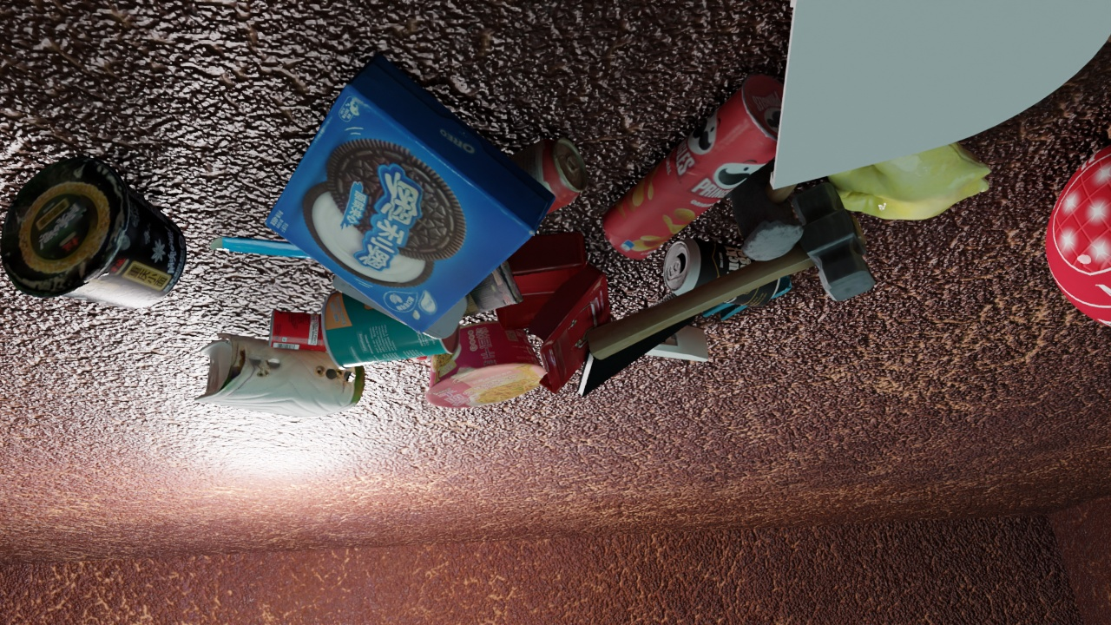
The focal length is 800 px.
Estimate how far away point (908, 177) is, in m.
0.778
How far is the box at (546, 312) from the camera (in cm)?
97.6
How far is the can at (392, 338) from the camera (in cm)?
100.1
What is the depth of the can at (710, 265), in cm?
96.7
